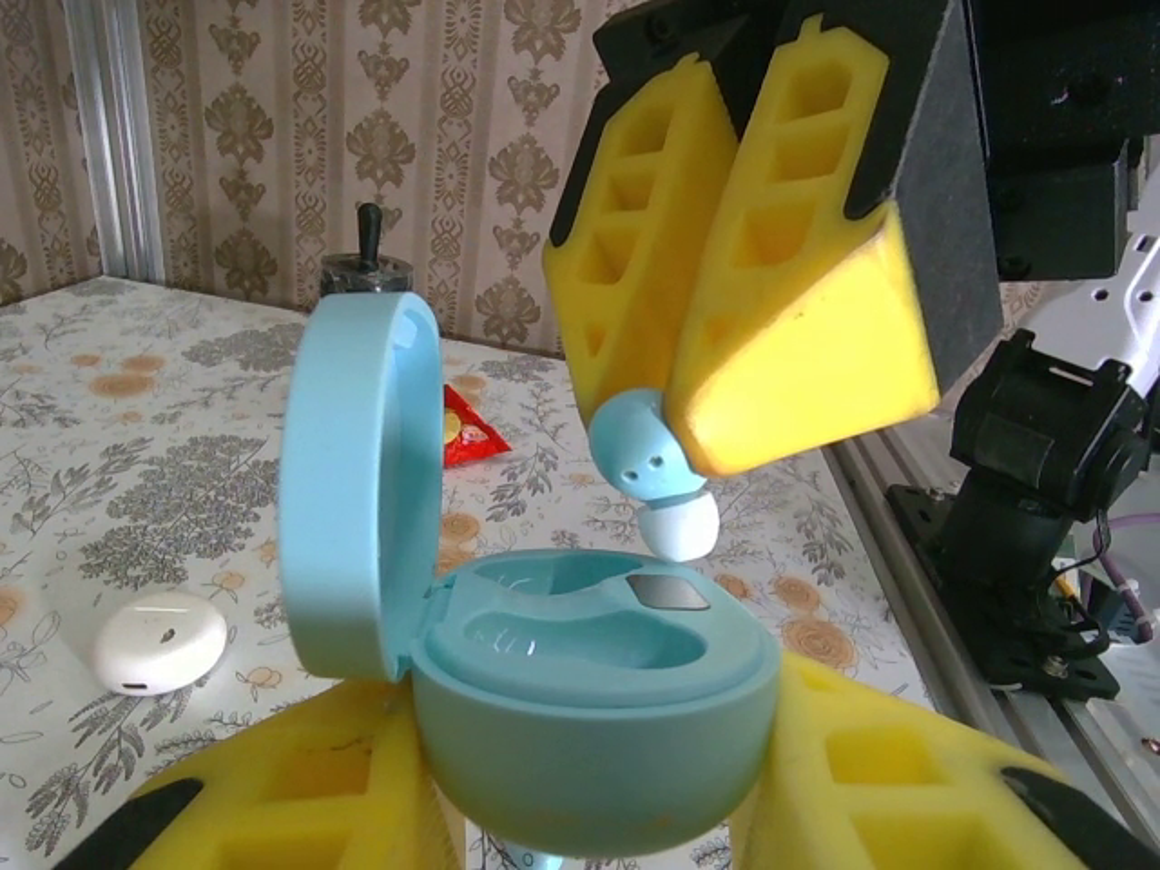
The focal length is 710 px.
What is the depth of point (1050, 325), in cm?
37.2
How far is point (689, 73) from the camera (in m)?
0.116
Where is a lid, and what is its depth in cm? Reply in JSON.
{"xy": [359, 479], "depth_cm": 5.5}
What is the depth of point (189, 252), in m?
0.742
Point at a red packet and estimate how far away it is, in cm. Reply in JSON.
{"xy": [468, 439], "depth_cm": 48.1}
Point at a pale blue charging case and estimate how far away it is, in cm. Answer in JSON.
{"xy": [599, 687], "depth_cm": 6.0}
